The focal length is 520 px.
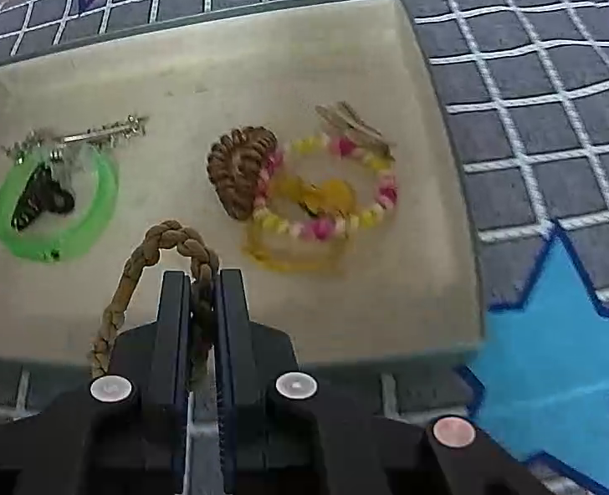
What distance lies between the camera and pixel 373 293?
22.7cm

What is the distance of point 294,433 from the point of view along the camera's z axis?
0.081 metres

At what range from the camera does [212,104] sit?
288mm

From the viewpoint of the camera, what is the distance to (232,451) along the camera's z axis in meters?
0.077

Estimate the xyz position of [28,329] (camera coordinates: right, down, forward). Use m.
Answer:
(-0.138, 0.046, 0.234)

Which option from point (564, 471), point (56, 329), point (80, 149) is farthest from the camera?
point (80, 149)

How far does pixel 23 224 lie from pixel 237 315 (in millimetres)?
209

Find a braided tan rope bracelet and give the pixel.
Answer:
(172, 236)

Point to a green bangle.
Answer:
(104,191)

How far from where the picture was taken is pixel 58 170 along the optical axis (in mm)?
270

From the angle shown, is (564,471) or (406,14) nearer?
(564,471)

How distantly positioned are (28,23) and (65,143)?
0.599 feet

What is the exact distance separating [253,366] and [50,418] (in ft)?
0.119

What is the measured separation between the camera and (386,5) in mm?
279

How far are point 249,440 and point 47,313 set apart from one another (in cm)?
19.9

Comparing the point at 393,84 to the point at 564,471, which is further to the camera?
the point at 393,84

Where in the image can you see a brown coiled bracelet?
(239,164)

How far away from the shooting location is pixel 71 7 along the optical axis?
1.209 ft

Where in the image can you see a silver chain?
[84, 137]

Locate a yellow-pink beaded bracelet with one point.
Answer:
(330,203)

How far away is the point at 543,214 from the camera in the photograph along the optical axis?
23.5 centimetres

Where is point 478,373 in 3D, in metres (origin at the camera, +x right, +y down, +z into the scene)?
(0.075, 0.055, 0.207)
